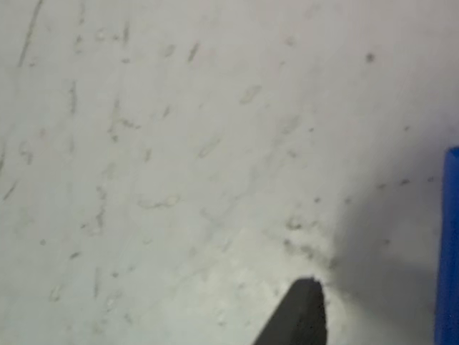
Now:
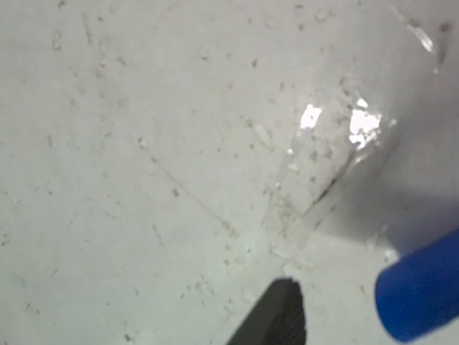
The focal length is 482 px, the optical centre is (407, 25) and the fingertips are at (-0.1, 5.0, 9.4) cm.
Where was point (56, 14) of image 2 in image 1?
[65, 265]
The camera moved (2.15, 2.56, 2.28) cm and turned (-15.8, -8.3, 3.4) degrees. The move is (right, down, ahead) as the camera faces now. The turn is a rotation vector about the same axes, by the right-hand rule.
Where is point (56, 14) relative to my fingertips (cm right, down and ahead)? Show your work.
Match in image 1: (65, 265)
Lens distortion: small
Without the rotation = (65, 265) rotated by (15.8, 8.3, -3.4) degrees = (194, 118)
Shift in x = 194 - 56 = 138 px
Pixels from centre = 194 - 407 = -213 px
Depth = (focal length * move right - pixels from centre * move ahead) / shift = (482 * 2.15 - (-213) * 2.28) / 138 = (1036.3 - (-485.64)) / 138 = 1521.94 / 138 = 11.0 cm
Right of the camera = (x - centre x) * depth / focal length = (56 - 407) * 11.0 / 482 = -8.0 cm
Down from the camera = (y - centre y) * depth / focal length = (14 - 25) * 11.0 / 482 = -0.3 cm
Offset = (right, down, depth) - fingertips = (-8.0, -0.3, 11.0) - (-0.1, 5.0, 9.4) = (-7.9, -5.3, 1.6) cm
Would closing now pinch that exact spot? no
